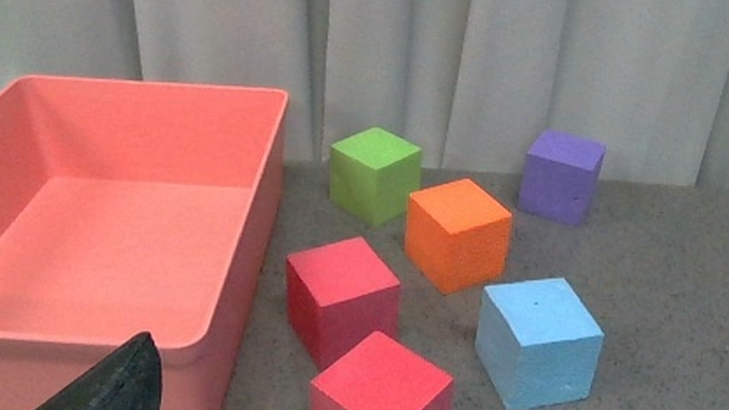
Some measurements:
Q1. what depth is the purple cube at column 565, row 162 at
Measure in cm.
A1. 62.8

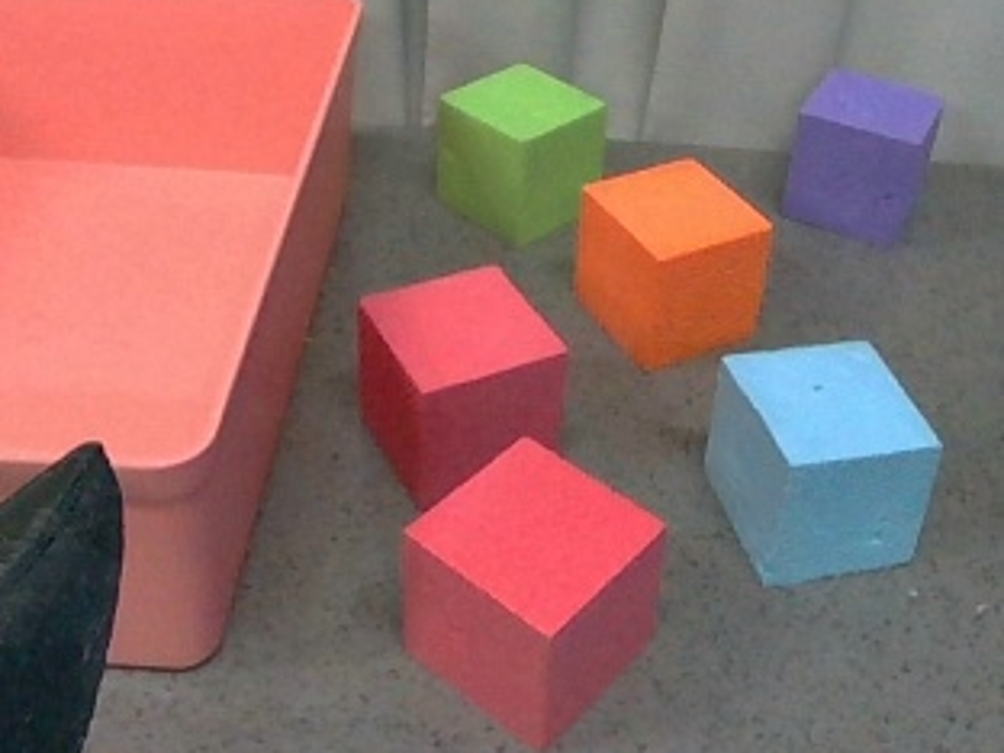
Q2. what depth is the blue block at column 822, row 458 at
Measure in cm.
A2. 43.2

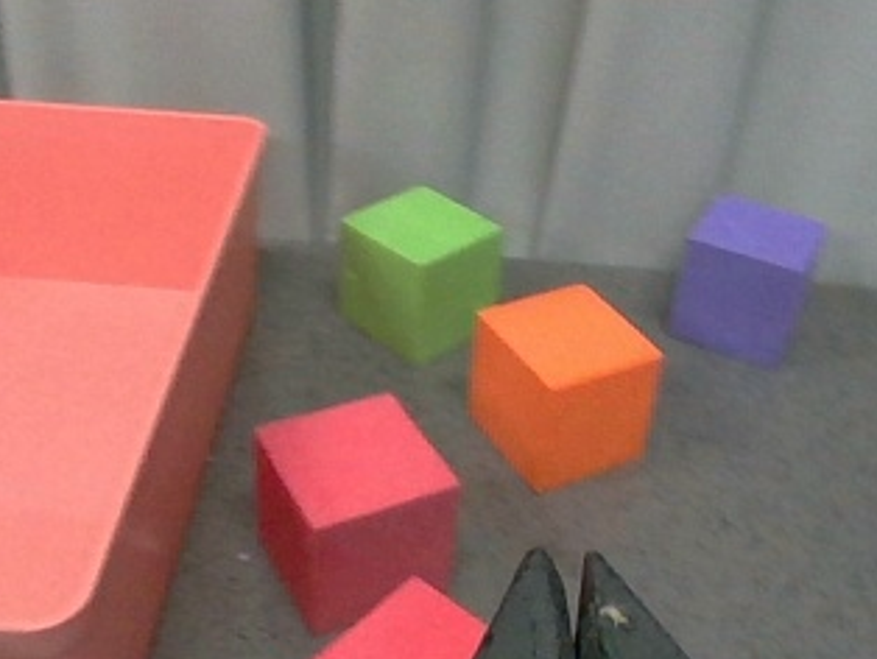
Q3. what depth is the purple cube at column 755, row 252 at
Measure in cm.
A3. 56.7

